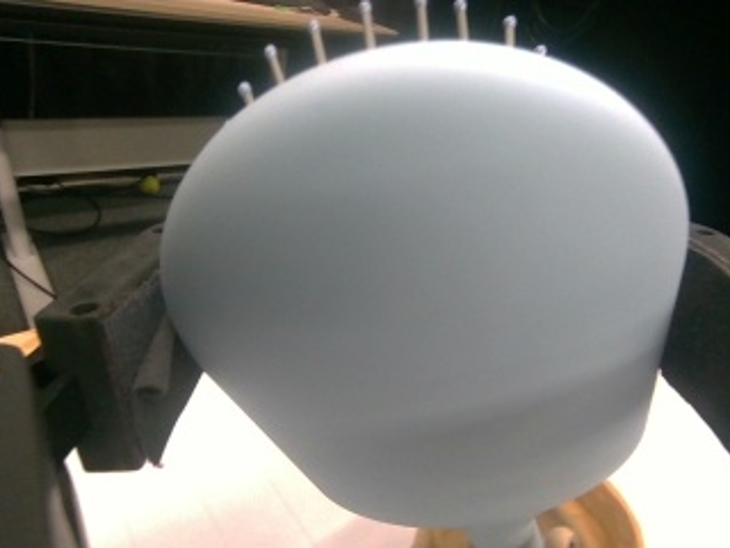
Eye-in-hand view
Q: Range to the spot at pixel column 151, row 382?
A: Around 7.6 cm.
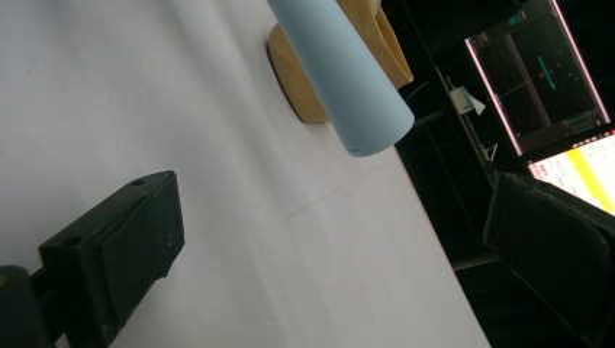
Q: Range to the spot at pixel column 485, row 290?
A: Around 164.5 cm.
